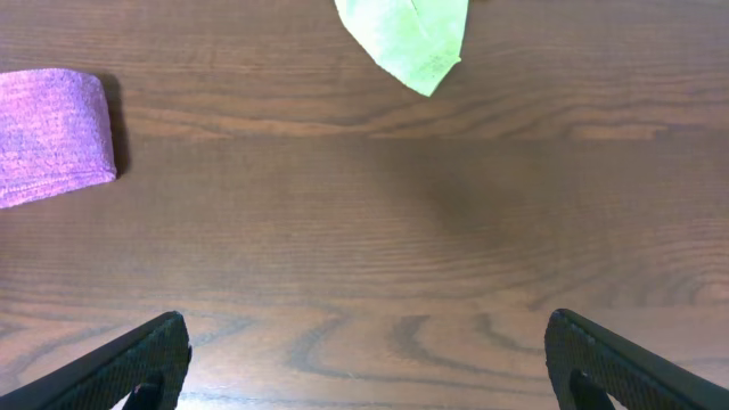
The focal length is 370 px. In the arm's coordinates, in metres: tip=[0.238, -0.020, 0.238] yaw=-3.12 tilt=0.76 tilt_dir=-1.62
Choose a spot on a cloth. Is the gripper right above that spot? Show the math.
Cloth: at (57, 152)
Spot straight below the gripper: (343, 331)
Gap right in the picture ≈ -0.253 m
Gap up in the picture ≈ 0.145 m
Picture right, in the arm's axes = (cos(yaw), sin(yaw)) = (cos(-3.12), sin(-3.12)) = (-1.000, -0.022)
Picture up, in the arm's axes = (-sin(yaw), cos(yaw)) = (0.022, -1.000)
Move = gap right · picture right + gap up · picture up = -0.253 · (-1.000, -0.022) + 0.145 · (0.022, -1.000) = (0.256, -0.139) m
Target = tip + move = (0.238, -0.020) + (0.256, -0.139) = (0.494, -0.159) m
Length of the move = √(0.256² + (-0.139)²) = 0.291 m
Lined up (within 0.02 m)? 0.291 ≥ 0.02, so no
